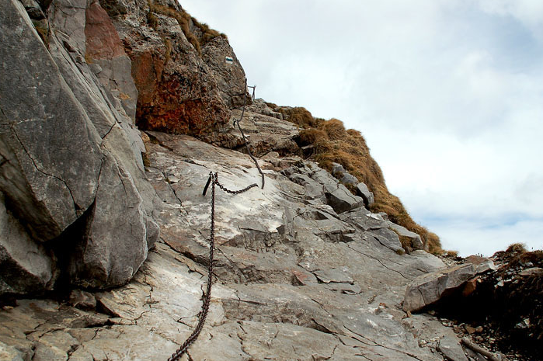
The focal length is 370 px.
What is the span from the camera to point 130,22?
36.7 feet

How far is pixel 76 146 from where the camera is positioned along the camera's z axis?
13.6 feet

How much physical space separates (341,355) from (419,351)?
177 centimetres

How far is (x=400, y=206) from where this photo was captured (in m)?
16.1

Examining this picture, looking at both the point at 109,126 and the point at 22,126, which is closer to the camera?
the point at 22,126

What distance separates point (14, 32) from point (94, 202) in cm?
187

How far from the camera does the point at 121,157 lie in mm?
5990

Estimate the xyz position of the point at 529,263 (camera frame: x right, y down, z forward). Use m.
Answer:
(4.77, 1.54, 6.61)

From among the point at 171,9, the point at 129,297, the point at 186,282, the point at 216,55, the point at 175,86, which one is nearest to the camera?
the point at 129,297

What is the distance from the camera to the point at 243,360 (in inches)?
159

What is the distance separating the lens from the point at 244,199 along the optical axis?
9.20 m

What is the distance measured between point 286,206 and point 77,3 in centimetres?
691

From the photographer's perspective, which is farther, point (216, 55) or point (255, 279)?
point (216, 55)

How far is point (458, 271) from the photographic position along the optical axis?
6.89 m

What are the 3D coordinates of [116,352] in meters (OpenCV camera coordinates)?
(-1.46, 1.64, 3.48)

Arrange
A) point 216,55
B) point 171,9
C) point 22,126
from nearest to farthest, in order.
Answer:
point 22,126 → point 171,9 → point 216,55

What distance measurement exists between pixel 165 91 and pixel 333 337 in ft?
30.9

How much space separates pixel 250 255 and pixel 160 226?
6.07 feet

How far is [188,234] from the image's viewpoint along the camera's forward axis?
23.4ft

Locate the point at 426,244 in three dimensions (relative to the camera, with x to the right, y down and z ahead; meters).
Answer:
(5.60, 2.34, 13.06)

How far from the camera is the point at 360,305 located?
711 centimetres

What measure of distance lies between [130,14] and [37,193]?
9.52 metres

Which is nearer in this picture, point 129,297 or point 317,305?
point 129,297
